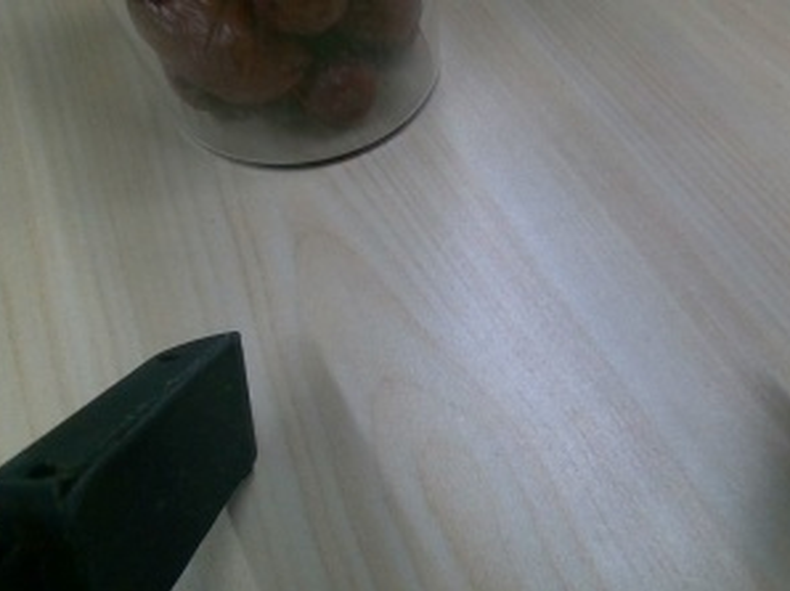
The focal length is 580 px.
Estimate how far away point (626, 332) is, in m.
0.107
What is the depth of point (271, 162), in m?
0.123
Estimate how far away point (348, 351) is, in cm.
10.5
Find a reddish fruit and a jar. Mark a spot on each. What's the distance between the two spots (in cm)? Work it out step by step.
Reddish fruit: pixel (229, 56), depth ≈ 10.3 cm
Jar: pixel (295, 78), depth ≈ 10.8 cm
Difference in the image plane ≈ 1.0 cm
Depth difference = 10.8 - 10.3 = 0.5 cm
Straight-line distance = √(difference in the image plane² + depth difference²) = √(1.0² + 0.5²) = 1.1 cm
